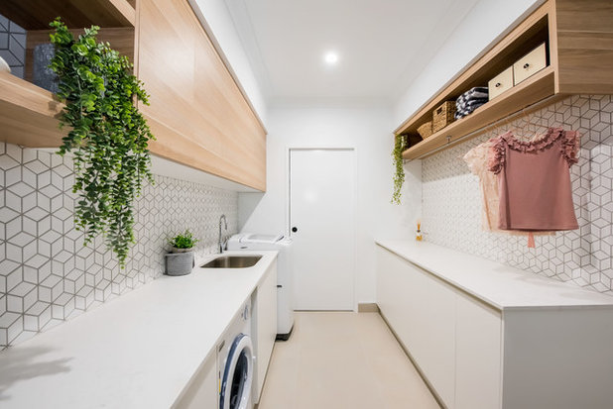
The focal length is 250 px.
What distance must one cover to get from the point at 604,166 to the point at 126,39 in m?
2.03

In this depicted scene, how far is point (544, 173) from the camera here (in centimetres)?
127

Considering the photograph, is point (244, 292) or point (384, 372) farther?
point (384, 372)

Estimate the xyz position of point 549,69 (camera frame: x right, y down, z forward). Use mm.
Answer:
(1088, -605, 1142)

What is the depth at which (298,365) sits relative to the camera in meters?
2.04

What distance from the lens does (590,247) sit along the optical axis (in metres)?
1.26

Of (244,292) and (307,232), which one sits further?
(307,232)

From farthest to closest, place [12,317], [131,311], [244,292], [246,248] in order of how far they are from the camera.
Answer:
[246,248] > [244,292] > [131,311] > [12,317]

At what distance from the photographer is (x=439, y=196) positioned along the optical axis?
2676 mm

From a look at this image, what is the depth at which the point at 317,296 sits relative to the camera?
3.13 meters

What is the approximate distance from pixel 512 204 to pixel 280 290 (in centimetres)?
187

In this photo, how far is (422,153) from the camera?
2775 millimetres

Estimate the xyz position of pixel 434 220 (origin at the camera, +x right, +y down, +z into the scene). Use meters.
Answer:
(1.40, 0.17, 2.78)

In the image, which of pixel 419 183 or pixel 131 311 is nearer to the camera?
pixel 131 311

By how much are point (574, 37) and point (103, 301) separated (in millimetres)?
2341

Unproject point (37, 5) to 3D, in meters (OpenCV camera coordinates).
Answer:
(-0.72, -0.53, 0.68)

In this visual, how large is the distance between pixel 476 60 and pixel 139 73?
1.86 metres

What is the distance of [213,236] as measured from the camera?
2.38 metres

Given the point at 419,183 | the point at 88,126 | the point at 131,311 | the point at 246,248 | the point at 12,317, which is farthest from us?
the point at 419,183

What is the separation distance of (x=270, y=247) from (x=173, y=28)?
1.81 m

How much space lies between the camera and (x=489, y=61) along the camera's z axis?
1.52 meters

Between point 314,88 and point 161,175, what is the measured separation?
6.52ft

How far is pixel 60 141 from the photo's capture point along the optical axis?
29.3 inches
